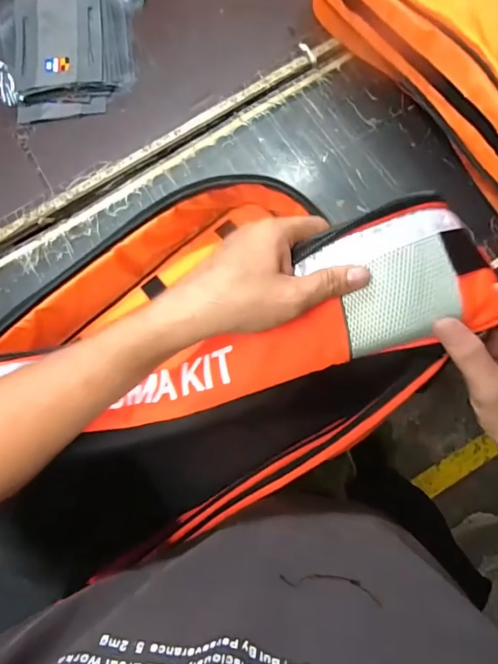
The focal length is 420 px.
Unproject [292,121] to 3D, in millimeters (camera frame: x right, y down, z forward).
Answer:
(86, -418, 819)

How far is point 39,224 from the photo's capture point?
802mm

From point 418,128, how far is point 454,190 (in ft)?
0.457

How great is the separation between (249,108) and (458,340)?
0.700 metres

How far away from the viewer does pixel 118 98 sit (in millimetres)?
826

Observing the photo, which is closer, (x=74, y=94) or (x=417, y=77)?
(x=417, y=77)

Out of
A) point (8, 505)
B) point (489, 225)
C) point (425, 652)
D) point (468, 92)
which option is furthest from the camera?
point (489, 225)

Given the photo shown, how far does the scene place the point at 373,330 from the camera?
1.064ft

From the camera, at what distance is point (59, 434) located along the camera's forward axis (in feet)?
1.008

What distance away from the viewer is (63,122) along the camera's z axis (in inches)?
32.44

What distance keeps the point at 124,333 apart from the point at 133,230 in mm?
454

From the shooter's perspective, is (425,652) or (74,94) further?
(74,94)

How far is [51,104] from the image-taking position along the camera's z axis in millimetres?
822

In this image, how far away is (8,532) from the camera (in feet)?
1.564

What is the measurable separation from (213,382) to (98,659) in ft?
0.594

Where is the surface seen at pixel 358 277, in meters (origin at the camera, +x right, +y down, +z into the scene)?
(0.082, -0.041, 0.309)

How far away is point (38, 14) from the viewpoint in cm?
83.5

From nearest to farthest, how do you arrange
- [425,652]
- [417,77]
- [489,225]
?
[425,652] < [417,77] < [489,225]

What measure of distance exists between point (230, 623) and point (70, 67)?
95.4cm

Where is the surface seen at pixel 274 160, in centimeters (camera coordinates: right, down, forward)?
(4.9, -33.6, 80.9)

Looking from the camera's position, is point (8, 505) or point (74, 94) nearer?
point (8, 505)

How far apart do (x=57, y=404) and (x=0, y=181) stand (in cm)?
70.6

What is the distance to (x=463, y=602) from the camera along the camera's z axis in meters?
0.289
